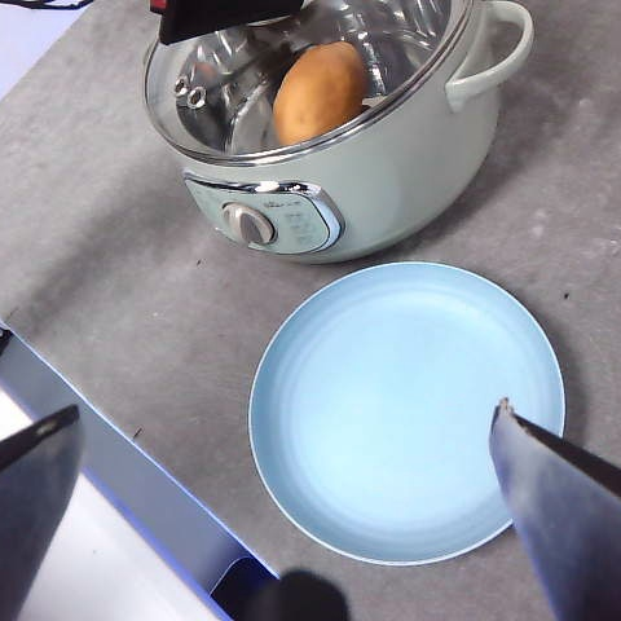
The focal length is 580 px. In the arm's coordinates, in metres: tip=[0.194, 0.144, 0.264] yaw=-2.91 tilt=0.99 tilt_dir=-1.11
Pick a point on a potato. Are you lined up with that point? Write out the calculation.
Potato: at (318, 91)
Spot straight below the gripper: (429, 587)
Error right in the image ≈ -0.026 m
Error up in the image ≈ 0.311 m
Image right, in the arm's axes = (cos(yaw), sin(yaw)) = (cos(-2.91), sin(-2.91)) = (-0.973, -0.230)
Image up, in the arm's axes = (-sin(yaw), cos(yaw)) = (0.230, -0.973)
Move = error right · image right + error up · image up = -0.026 · (-0.973, -0.230) + 0.311 · (0.230, -0.973) = (0.097, -0.297) m
Target = tip + move = (0.194, 0.144) + (0.097, -0.297) = (0.291, -0.153) m
Distance to move = √(0.097² + (-0.297)²) = 0.312 m
Lined up (within 0.02 m)? 0.312 ≥ 0.02, so no
